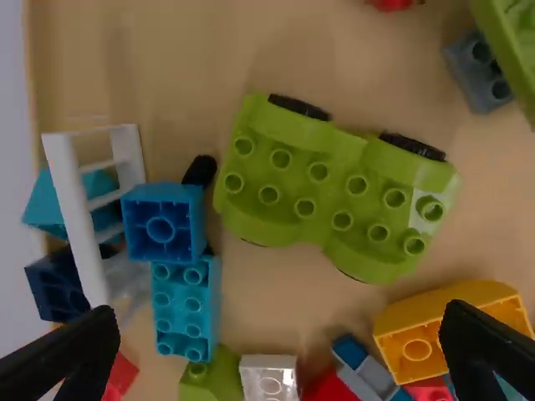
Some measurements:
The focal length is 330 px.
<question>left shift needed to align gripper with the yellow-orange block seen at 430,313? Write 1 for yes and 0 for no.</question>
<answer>0</answer>
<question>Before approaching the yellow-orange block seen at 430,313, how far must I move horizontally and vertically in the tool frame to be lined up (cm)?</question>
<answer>Move the gripper 7.4 centimetres to the right and 4.2 centimetres down.</answer>
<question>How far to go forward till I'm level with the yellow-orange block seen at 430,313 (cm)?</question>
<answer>Still 4.5 centimetres.</answer>
